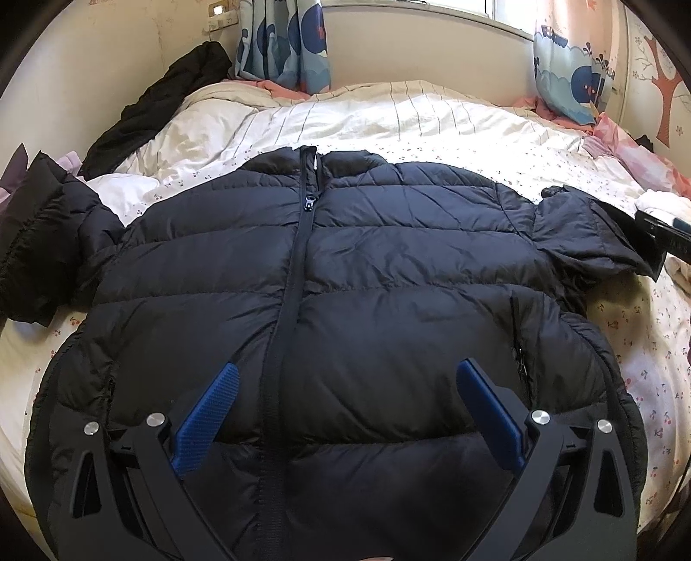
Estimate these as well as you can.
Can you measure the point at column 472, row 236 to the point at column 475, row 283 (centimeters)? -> 8
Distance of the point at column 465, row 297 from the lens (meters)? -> 0.16
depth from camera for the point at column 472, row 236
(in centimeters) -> 24
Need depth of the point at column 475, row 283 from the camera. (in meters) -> 0.19
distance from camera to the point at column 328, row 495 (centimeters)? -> 9
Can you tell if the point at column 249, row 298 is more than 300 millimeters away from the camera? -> no
